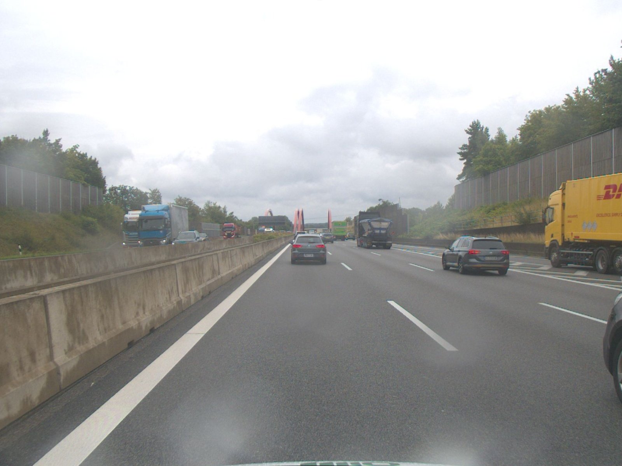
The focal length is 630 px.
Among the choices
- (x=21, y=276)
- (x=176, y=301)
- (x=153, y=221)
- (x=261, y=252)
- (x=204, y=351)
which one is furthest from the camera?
(x=153, y=221)

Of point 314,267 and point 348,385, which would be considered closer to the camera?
point 348,385

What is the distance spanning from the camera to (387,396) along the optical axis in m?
5.94

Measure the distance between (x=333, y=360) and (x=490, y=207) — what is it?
241 ft

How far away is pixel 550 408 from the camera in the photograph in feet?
18.0

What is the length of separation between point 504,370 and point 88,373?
14.9 feet

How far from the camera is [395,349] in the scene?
8.26 metres

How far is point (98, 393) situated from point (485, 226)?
204 ft

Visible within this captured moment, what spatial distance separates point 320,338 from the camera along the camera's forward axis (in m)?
8.95

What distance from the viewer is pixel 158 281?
34.0 ft

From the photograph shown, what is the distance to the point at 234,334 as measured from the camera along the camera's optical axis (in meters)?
9.34

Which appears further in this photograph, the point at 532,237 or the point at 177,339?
the point at 532,237

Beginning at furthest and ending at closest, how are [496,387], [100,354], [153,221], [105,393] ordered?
[153,221] > [100,354] > [496,387] > [105,393]

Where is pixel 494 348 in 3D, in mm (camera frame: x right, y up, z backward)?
(2492, -1497, -8516)

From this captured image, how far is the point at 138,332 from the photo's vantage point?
343 inches

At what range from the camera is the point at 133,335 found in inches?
330

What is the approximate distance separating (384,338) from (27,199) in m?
77.3

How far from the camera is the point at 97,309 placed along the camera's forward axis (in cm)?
724

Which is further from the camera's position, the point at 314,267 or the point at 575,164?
the point at 575,164

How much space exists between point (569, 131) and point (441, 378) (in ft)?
203

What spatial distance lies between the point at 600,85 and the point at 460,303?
46048 millimetres

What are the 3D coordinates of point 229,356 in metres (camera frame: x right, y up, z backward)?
(-0.99, -1.43, -7.60)

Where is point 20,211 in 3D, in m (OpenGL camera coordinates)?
(-32.87, 2.28, -71.32)
